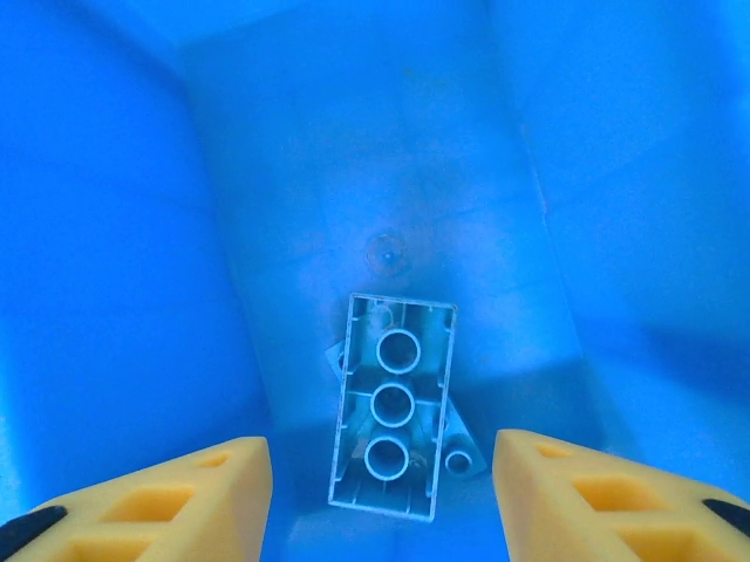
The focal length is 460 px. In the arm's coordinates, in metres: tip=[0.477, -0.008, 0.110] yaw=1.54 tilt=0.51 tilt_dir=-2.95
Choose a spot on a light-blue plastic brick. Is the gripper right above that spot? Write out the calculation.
Light-blue plastic brick: at (393, 403)
Going straight down, the gripper lands at: (399, 407)
Error right in the image ≈ -0.002 m
Error up in the image ≈ 0.000 m
Image right, in the arm's axes = (cos(yaw), sin(yaw)) = (cos(1.54), sin(1.54)) = (0.031, 1.000)
Image up, in the arm's axes = (-sin(yaw), cos(yaw)) = (-1.000, 0.031)
Move = error right * image right + error up * image up = -0.002 * (0.031, 1.000) + 0.000 * (-1.000, 0.031) = (0.000, -0.002) m
Target = tip + move = (0.477, -0.008) + (0.000, -0.002) = (0.477, -0.010) m
Length of the move = sqrt(0.000^2 + (-0.002)^2) = 0.002 m
Lined up (within 0.02 m)? 0.002 < 0.02, so yes
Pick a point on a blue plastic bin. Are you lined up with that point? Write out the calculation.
Blue plastic bin: at (118, 234)
Going straight down, the gripper lands at: (399, 407)
Error right in the image ≈ -0.074 m
Error up in the image ≈ 0.052 m
Image right, in the arm's axes = (cos(yaw), sin(yaw)) = (cos(1.54), sin(1.54)) = (0.031, 1.000)
Image up, in the arm's axes = (-sin(yaw), cos(yaw)) = (-1.000, 0.031)
Move = error right * image right + error up * image up = -0.074 * (0.031, 1.000) + 0.052 * (-1.000, 0.031) = (-0.054, -0.072) m
Target = tip + move = (0.477, -0.008) + (-0.054, -0.072) = (0.423, -0.080) m
Length of the move = sqrt((-0.054)^2 + (-0.072)^2) = 0.090 m
Lined up (within 0.02 m)? 0.090 >= 0.02, so no
